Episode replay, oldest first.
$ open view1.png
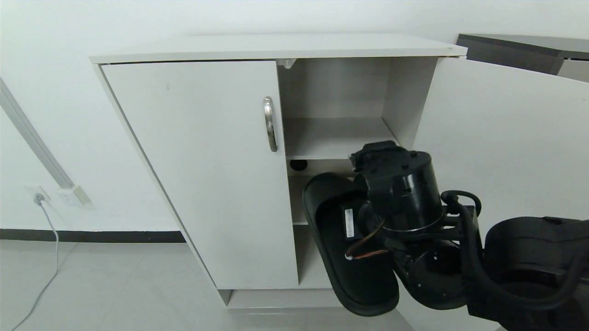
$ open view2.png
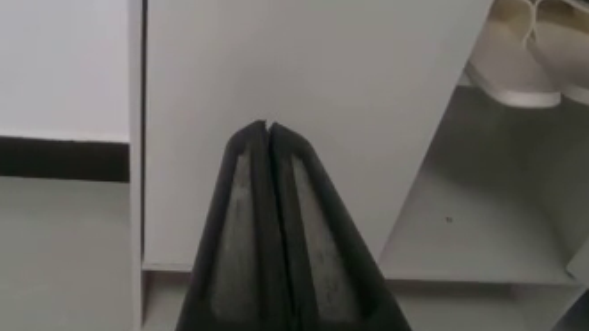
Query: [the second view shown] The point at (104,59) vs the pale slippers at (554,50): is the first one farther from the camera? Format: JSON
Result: {"answer": true}
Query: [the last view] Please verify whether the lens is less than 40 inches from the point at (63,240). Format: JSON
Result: {"answer": true}
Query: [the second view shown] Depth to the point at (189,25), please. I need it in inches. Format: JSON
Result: {"answer_in": 17.4}
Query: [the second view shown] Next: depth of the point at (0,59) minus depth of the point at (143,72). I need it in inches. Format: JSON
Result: {"answer_in": 12.9}
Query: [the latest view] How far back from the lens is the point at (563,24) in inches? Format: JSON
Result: {"answer_in": 27.9}
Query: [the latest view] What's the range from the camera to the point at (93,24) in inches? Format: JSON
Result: {"answer_in": 30.3}
